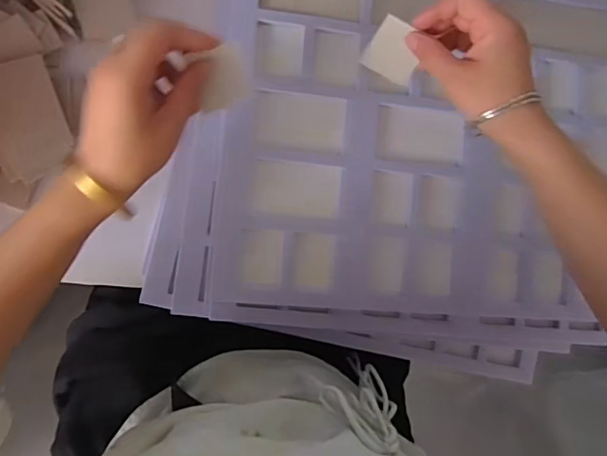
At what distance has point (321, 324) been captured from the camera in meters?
0.50

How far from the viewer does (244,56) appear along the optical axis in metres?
0.45

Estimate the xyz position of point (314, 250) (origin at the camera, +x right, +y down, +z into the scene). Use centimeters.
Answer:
(1.0, 2.1, 47.8)

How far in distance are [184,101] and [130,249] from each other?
0.22 m

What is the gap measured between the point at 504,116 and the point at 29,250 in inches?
13.44

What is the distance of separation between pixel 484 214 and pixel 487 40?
195 millimetres

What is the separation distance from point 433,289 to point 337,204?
13.0cm

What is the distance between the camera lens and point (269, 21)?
460 millimetres

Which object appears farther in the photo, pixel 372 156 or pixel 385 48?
pixel 372 156

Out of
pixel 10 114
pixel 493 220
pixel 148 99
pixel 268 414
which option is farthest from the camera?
pixel 493 220

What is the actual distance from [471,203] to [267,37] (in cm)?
25.5

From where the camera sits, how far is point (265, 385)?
1.444 feet

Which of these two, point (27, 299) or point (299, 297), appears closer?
point (27, 299)

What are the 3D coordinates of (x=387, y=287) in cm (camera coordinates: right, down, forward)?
(8.2, 5.7, 49.7)

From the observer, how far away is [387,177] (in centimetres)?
48.5

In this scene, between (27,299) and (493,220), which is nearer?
(27,299)

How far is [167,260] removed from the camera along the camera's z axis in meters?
0.48

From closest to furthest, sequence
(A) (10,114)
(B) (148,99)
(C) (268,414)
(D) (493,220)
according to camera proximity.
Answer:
(B) (148,99) → (C) (268,414) → (A) (10,114) → (D) (493,220)

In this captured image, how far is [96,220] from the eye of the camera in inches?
13.10

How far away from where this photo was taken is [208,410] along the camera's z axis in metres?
0.40

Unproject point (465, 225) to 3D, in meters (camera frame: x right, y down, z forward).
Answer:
(0.159, -0.003, 0.502)

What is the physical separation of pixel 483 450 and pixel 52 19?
131.3cm

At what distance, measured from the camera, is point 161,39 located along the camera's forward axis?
306mm
